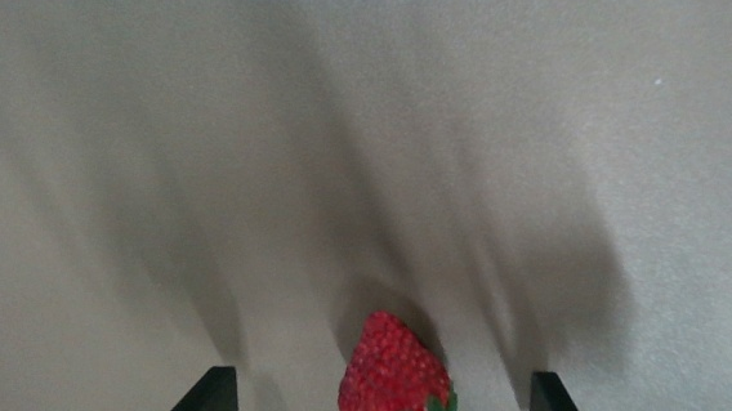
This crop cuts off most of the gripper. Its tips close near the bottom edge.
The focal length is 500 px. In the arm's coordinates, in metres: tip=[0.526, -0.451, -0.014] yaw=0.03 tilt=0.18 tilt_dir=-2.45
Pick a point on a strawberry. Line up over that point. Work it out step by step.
Strawberry: at (396, 397)
Where the gripper would land: (385, 399)
Gap right in the picture ≈ 0.009 m
Gap up in the picture ≈ 0.017 m
Picture right, in the arm's axes = (cos(yaw), sin(yaw)) = (cos(0.03), sin(0.03)) = (1.000, 0.030)
Picture up, in the arm's axes = (-sin(yaw), cos(yaw)) = (-0.030, 1.000)
Move = gap right × picture right + gap up × picture up = 0.009 × (1.000, 0.030) + 0.017 × (-0.030, 1.000) = (0.008, 0.017) m
Goal = tip + move = (0.526, -0.451) + (0.008, 0.017) = (0.534, -0.434) m
Distance to move = √(0.008² + 0.017²) = 0.019 m
Lined up before the move (within 0.02 m)? 0.019 < 0.02, so yes
